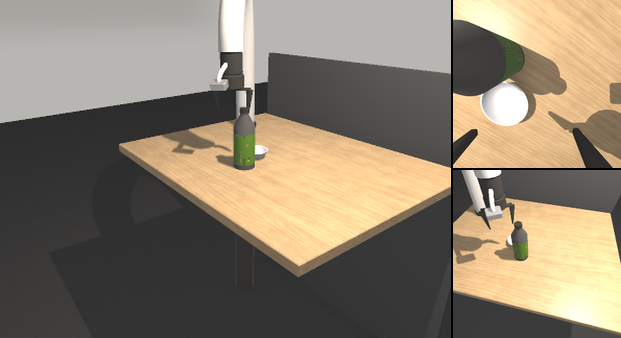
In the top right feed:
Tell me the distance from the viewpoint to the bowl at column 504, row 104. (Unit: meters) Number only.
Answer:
0.26
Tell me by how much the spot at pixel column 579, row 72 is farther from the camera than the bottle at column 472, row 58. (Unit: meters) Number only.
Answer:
0.14
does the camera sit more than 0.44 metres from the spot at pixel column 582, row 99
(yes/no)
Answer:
No
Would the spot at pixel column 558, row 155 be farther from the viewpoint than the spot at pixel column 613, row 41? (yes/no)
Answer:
Yes
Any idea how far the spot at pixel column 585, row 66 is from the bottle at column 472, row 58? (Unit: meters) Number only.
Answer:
0.20
